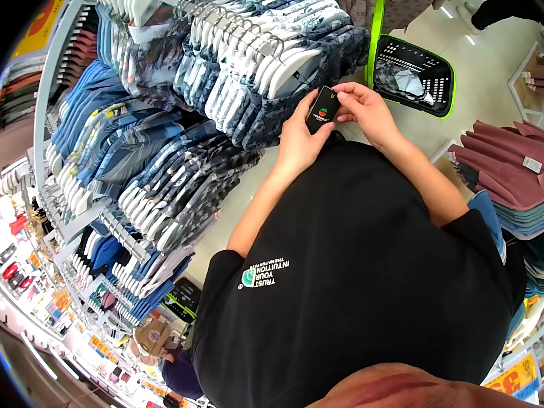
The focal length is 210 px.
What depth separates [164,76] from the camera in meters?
0.376

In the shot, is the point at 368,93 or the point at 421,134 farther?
the point at 421,134

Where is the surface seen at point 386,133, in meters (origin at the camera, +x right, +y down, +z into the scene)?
(0.190, -0.123, 0.302)

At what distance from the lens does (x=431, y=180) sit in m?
0.293

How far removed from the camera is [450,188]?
0.288 metres

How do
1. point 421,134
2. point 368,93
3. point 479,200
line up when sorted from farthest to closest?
point 421,134 > point 479,200 > point 368,93

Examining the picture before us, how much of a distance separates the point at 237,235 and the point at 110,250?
0.707m

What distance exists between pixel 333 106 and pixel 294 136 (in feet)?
0.323

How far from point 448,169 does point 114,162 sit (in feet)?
5.865

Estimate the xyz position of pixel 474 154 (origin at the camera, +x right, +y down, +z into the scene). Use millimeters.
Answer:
(1161, -316, 757)

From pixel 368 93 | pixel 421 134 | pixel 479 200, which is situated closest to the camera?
pixel 368 93

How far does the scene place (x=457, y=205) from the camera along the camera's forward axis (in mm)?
281

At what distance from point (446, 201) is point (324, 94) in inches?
11.71

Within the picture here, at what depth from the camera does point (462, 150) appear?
785mm

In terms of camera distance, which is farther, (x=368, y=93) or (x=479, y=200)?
(x=479, y=200)

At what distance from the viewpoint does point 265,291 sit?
22.0cm

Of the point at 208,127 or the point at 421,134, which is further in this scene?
the point at 421,134

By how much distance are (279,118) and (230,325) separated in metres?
0.445

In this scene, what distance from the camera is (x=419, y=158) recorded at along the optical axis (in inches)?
11.67

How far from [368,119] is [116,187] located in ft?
2.125

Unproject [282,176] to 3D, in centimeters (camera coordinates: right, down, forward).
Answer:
(1.7, -4.7, 36.3)

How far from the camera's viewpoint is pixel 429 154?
1.240m

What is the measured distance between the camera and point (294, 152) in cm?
34.7
